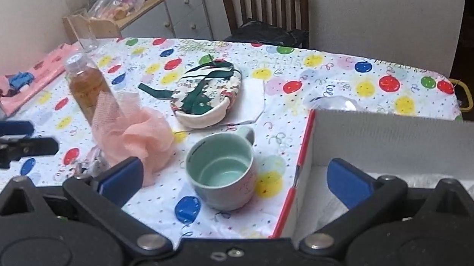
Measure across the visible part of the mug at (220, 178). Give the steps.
Actual size ≈ 10.0 cm
Edges: (218, 133), (223, 210)
Size in the image = √((223 − 218)² + (210 − 133)²) = 77 px
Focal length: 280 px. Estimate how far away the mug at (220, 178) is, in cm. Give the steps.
Distance = focal length × actual size ÷ size in the image = 280 × 10.0 ÷ 77 = 36.4 cm
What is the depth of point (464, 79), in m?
1.449
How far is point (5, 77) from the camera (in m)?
0.762
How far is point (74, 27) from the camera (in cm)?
87.6
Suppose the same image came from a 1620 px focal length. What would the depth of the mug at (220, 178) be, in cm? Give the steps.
Distance = focal length × actual size ÷ size in the image = 1620 × 10.0 ÷ 77 = 210.4 cm
